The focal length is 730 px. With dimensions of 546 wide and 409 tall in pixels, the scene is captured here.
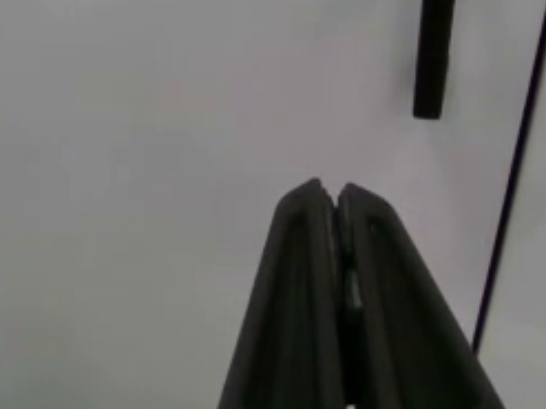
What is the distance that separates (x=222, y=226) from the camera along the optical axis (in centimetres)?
34.6

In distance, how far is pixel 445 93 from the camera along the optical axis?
27.5 cm

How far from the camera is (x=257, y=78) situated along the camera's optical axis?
0.952 feet

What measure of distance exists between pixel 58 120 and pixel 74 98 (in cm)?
1.6

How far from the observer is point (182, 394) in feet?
1.451

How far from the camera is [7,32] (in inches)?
11.86

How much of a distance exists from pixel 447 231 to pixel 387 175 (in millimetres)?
37

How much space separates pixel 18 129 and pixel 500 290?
233mm

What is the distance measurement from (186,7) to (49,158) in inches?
4.34

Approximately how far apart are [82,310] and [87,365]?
0.052 meters

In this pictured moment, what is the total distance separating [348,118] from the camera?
0.293m

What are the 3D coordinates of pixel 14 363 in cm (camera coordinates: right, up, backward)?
(-16.5, -10.2, -45.8)

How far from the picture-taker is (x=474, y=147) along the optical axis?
28.6 cm

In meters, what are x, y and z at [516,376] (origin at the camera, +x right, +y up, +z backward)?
(0.121, -0.086, -0.354)

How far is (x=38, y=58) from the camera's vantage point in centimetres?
30.7

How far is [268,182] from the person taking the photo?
32.3 cm

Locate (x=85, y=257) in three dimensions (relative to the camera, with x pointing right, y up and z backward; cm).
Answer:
(-9.9, -2.8, -38.0)

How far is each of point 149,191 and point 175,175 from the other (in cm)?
1.8
